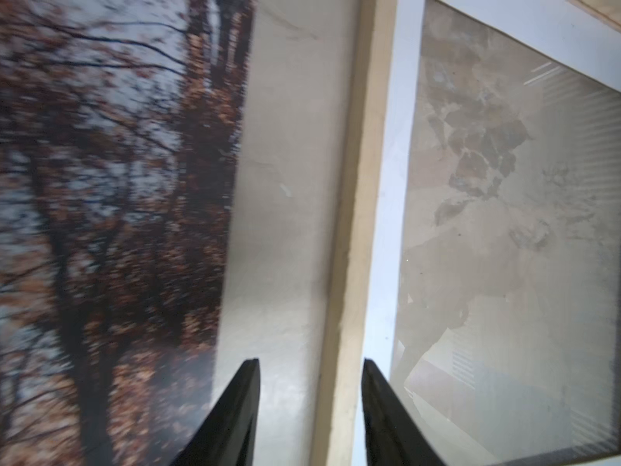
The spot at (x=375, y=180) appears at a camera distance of 0.168 meters.
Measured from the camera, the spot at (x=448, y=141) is 0.188 meters away.
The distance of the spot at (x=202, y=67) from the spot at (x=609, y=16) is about 0.376 meters.
